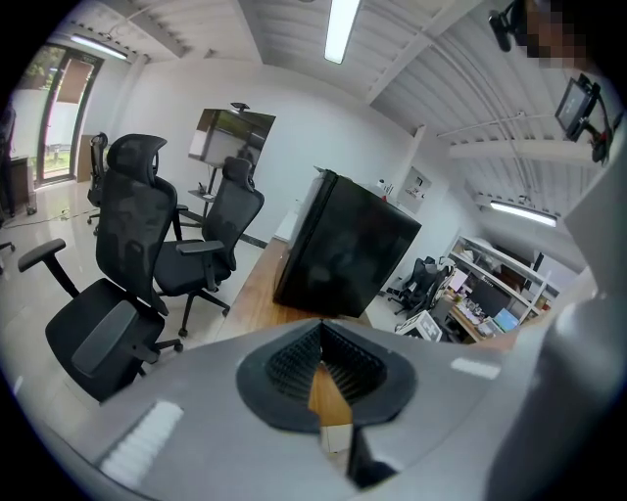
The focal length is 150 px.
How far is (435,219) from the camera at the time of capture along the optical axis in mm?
2161

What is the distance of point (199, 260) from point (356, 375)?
1.07 m

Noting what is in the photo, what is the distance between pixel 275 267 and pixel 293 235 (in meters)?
0.27

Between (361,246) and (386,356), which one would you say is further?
(361,246)

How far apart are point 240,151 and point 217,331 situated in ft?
5.72

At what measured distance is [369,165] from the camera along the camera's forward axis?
1866mm

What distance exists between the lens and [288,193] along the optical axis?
1.94 m

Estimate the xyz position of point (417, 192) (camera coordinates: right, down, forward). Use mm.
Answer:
(1543, -846, 1923)

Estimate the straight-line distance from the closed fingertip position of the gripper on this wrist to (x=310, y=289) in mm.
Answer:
410

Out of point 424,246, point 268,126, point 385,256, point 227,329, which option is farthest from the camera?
point 424,246

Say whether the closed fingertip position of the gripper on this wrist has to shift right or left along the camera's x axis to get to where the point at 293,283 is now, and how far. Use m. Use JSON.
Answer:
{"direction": "left", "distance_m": 0.086}

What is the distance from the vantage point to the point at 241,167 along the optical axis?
803mm

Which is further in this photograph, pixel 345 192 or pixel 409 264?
pixel 409 264

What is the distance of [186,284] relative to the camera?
62.7 centimetres

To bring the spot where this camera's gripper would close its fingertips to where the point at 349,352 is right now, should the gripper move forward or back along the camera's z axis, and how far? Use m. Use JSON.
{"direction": "back", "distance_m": 0.032}

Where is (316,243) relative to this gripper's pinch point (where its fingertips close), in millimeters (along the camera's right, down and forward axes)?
(-6, -67, 328)

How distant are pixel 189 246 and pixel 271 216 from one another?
1549 mm

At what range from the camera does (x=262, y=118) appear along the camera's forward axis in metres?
1.18

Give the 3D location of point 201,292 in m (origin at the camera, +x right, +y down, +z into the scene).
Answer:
(-0.874, 0.339, 0.937)

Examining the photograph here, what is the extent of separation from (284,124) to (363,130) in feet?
3.53

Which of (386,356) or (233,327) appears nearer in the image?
(386,356)

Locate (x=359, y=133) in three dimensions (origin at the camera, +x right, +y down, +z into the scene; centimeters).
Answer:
(58.3, -156.7, 169.2)

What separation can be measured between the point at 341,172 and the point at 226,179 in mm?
1466

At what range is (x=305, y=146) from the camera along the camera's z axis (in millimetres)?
1718

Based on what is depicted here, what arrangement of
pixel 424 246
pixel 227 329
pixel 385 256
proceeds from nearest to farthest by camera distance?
1. pixel 227 329
2. pixel 385 256
3. pixel 424 246

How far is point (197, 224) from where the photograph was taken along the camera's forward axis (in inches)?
74.76

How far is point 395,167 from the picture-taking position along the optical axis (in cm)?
189.4
